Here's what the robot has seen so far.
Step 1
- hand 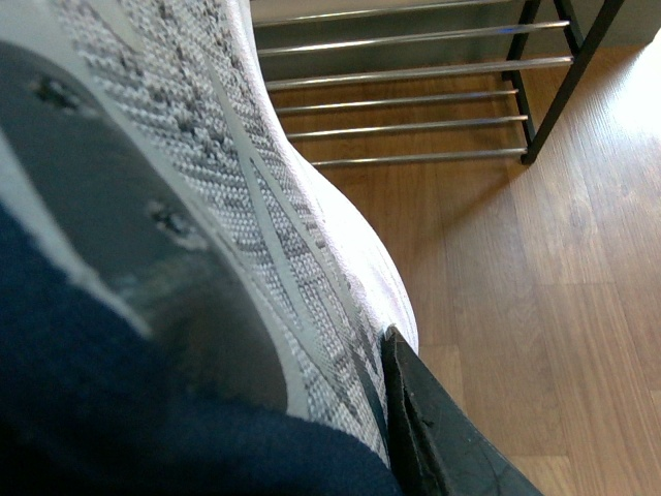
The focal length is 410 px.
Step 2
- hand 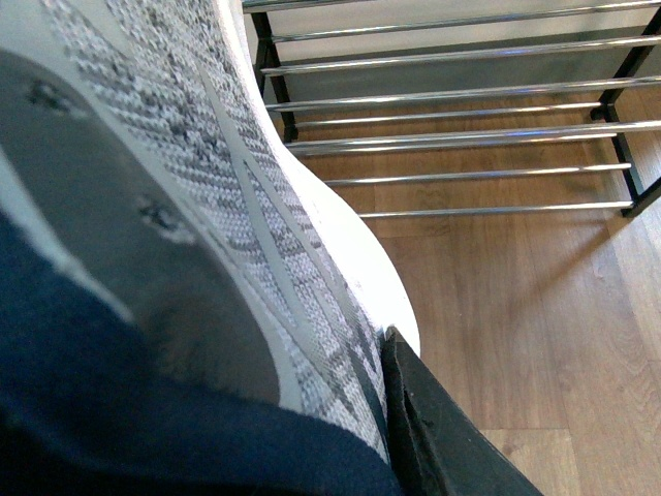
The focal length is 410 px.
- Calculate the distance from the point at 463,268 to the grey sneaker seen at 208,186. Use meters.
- Approx. 0.590 metres
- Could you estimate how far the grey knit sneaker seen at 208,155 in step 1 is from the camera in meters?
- Approx. 0.068 metres
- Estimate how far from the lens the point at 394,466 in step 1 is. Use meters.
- Approx. 0.071 metres
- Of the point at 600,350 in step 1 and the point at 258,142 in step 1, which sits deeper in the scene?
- The point at 600,350 in step 1
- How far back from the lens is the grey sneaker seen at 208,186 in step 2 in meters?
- Approx. 0.066 metres
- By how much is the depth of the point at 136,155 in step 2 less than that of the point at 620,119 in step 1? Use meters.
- 0.532 metres
